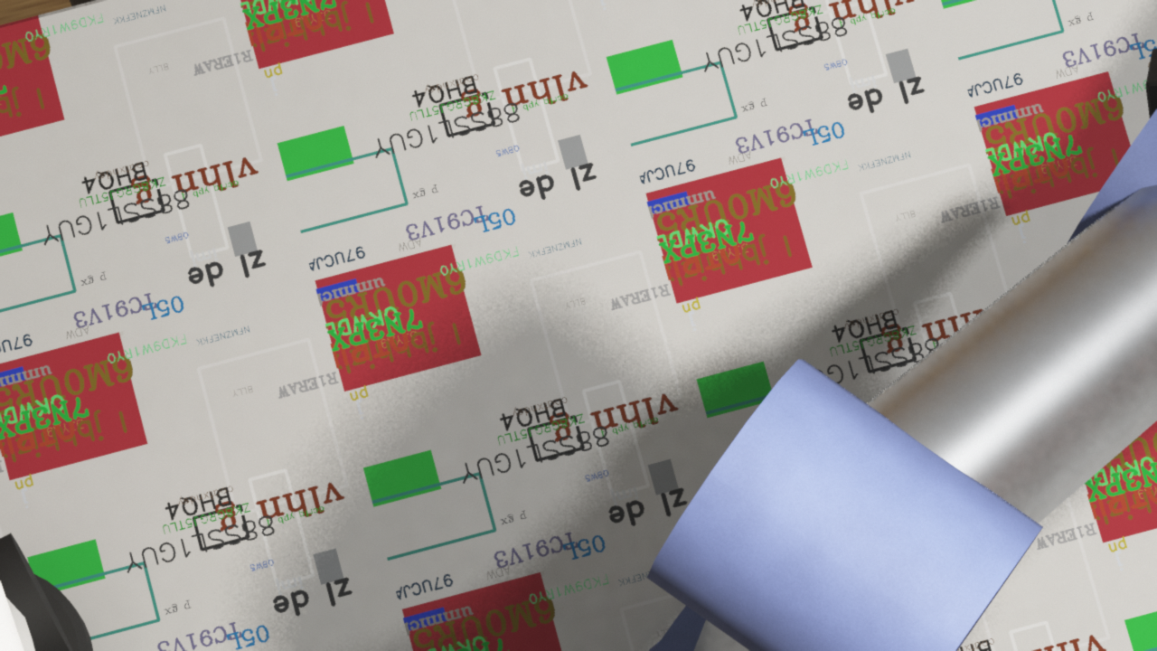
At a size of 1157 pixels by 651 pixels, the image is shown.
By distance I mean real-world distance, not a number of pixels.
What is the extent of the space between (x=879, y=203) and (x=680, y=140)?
3.85 inches

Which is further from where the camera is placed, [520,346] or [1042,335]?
[520,346]

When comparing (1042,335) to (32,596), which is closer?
(1042,335)

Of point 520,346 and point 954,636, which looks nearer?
point 954,636

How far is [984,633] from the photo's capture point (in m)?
2.124

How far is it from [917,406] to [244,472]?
539 millimetres

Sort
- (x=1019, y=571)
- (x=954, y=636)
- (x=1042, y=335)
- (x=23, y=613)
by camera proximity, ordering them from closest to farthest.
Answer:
(x=954, y=636)
(x=1042, y=335)
(x=23, y=613)
(x=1019, y=571)

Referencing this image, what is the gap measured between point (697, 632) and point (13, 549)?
299 millimetres

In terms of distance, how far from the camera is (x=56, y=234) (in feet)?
7.087

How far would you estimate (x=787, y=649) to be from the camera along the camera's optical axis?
1.635 metres

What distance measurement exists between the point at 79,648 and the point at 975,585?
600 mm

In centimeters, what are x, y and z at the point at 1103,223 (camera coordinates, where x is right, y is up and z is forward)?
(20.4, 4.0, 179.9)

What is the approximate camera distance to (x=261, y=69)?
85.67 inches

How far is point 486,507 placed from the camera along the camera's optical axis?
2.135 metres

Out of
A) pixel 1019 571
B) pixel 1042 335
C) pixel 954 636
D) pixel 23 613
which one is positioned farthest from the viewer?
pixel 1019 571

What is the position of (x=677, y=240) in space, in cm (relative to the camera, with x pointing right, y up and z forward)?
(4.6, 3.9, 216.0)

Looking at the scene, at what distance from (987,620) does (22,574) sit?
45.0 cm

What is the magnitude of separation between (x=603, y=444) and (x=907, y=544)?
0.536m

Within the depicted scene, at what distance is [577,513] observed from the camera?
2.135 m

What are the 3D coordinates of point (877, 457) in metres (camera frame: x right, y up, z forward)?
(0.105, -0.047, 1.630)

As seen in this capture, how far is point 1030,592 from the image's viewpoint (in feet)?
6.981

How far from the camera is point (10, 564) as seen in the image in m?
1.986

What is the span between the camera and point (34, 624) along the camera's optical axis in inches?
77.99
